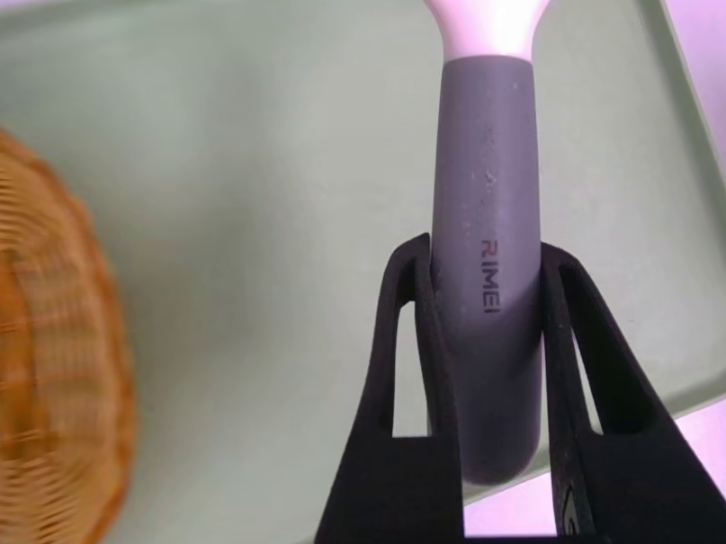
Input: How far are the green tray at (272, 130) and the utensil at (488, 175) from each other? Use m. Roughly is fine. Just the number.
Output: 0.19
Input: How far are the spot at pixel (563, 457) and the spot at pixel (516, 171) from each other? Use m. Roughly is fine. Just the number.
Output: 0.05
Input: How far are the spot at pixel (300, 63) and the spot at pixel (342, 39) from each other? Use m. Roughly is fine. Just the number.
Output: 0.02
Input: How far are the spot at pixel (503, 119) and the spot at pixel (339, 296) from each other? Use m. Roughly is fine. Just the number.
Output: 0.18
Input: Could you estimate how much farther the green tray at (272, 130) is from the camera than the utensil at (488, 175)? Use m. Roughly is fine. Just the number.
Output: 0.17
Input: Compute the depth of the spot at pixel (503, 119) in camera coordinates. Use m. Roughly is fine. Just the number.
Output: 0.10
